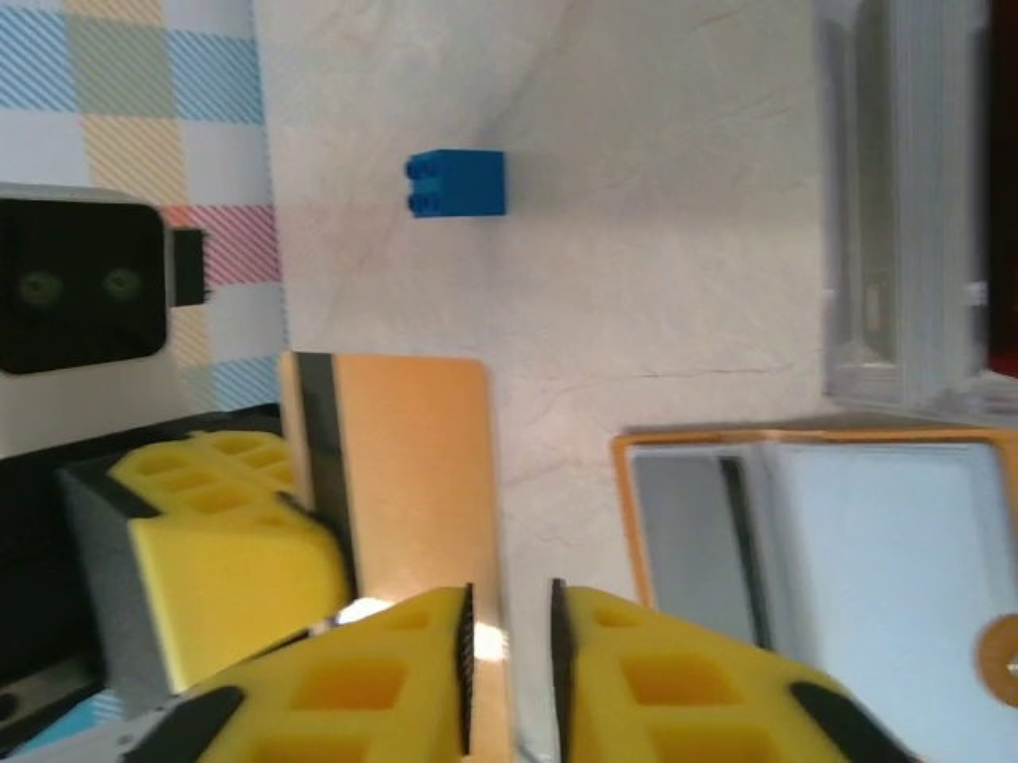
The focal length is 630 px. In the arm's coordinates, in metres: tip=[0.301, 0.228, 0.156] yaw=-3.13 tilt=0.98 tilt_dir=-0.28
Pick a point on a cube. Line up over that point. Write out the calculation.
Cube: pixel (457, 180)
Where the gripper would land: (934, 438)
Gap right in the image ≈ -0.206 m
Gap up in the image ≈ 0.086 m
Image right, in the arm's axes = (cos(yaw), sin(yaw)) = (cos(-3.13), sin(-3.13)) = (-1.000, -0.012)
Image up, in the arm's axes = (-sin(yaw), cos(yaw)) = (0.012, -1.000)
Move = gap right × image right + gap up × image up = -0.206 × (-1.000, -0.012) + 0.086 × (0.012, -1.000) = (0.207, -0.084) m
Goal = tip + move = (0.301, 0.228) + (0.207, -0.084) = (0.508, 0.144) m
Distance to move = √(0.207² + (-0.084)²) = 0.223 m
Lined up already (within 0.02 m)? 0.223 ≥ 0.02, so no
